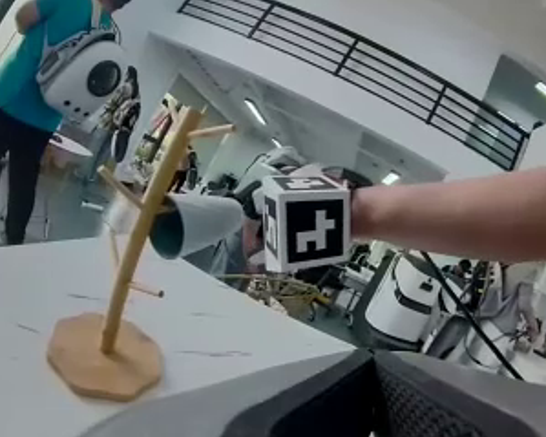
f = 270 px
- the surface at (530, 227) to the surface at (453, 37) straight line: 4.32 meters.
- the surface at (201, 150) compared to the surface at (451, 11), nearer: The surface at (451, 11).
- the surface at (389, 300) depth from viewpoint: 2.34 meters.
